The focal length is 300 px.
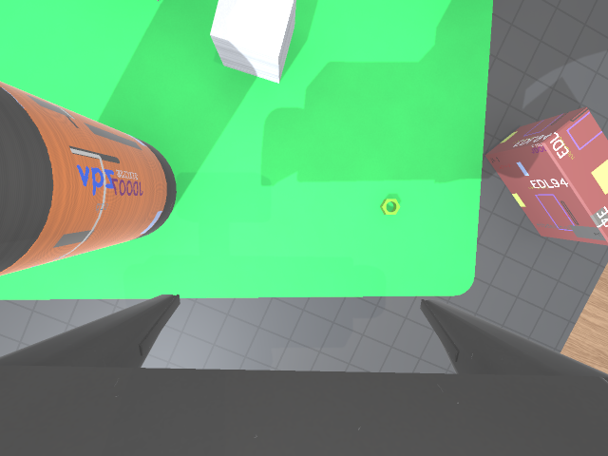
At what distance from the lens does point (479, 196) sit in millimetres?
190

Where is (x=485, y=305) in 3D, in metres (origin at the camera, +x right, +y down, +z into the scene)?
(0.119, 0.051, 0.198)

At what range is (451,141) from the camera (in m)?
0.186

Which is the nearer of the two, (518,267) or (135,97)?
(135,97)

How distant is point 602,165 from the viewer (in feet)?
0.489

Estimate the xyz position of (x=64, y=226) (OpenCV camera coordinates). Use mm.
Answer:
(-72, 0, 91)

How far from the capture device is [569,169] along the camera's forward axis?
0.485 ft

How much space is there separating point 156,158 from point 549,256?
0.814 feet

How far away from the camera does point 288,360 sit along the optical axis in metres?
0.192

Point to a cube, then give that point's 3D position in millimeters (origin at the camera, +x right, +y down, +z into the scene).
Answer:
[254,35], at (-23, -90, 142)

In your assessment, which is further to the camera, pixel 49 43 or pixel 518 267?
pixel 518 267

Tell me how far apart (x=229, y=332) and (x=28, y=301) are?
0.119 m

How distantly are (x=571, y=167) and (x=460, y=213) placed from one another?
0.188 feet

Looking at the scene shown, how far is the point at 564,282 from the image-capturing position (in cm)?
20.0

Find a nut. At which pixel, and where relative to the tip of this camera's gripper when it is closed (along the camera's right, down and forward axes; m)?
(394, 209), offset (0.057, -0.039, 0.070)

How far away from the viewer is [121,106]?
6.74 inches

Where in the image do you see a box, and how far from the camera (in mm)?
(559, 175), 151 mm

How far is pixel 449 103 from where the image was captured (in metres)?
0.184

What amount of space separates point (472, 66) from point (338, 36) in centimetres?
8.3
